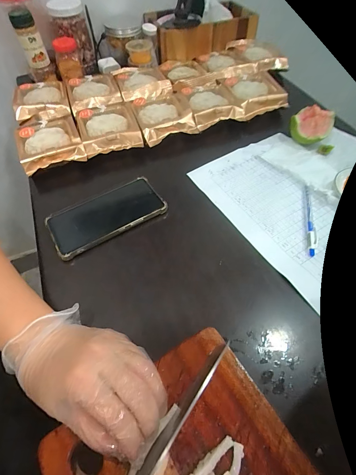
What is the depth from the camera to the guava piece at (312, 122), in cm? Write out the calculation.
Opposite edges: (289, 125), (334, 125)
Real span parallel to the image plane ≈ 7.7 cm
Span in pixels = 334 - 289 = 45 px
Focal length ≈ 260 px
Depth = focal length · real span / span in pixels = 260 · 7.7 / 45 = 44.5 cm
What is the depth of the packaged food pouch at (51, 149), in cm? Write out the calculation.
Opposite edges: (18, 154), (80, 137)
Real span parallel to the image plane ≈ 11.1 cm
Span in pixels = √((80 - 18)² + (154 - 137)²) = 64 px
Depth = focal length · real span / span in pixels = 260 · 11.1 / 64 = 45.1 cm
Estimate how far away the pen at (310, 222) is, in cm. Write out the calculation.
Opposite edges: (307, 186), (313, 257)
Real span parallel to the image plane ≈ 10.2 cm
Span in pixels = √((313 - 307)² + (257 - 186)²) = 71 px
Depth = focal length · real span / span in pixels = 260 · 10.2 / 71 = 37.4 cm
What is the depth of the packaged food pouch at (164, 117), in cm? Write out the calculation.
Opposite edges: (138, 125), (190, 109)
Real span parallel to the image plane ≈ 10.1 cm
Span in pixels = √((190 - 138)² + (125 - 109)²) = 54 px
Depth = focal length · real span / span in pixels = 260 · 10.1 / 54 = 48.6 cm
